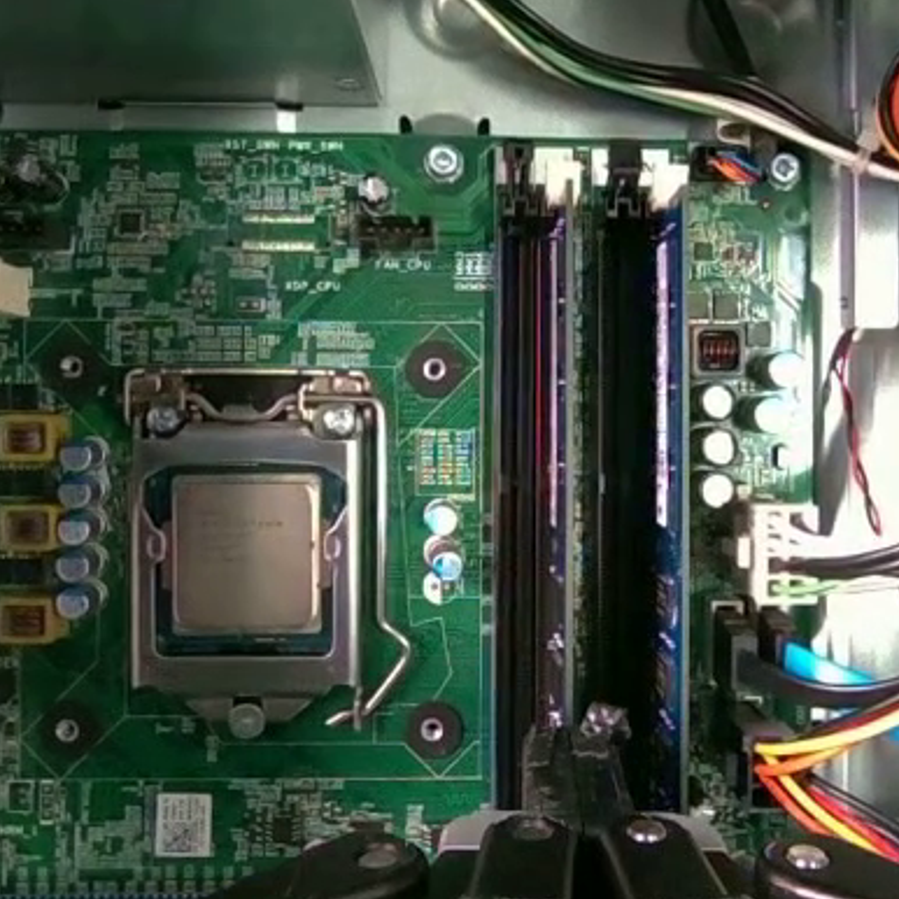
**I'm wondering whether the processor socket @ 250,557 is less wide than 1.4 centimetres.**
no

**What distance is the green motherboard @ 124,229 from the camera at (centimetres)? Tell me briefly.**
From the viewpoint of this photo, the green motherboard @ 124,229 is 19.1 centimetres away.

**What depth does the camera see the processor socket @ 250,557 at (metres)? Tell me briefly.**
Along the camera's viewing axis, the processor socket @ 250,557 is 0.186 metres out.

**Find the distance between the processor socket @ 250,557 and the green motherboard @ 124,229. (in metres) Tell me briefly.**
From the processor socket @ 250,557 to the green motherboard @ 124,229 it is 0.073 metres.

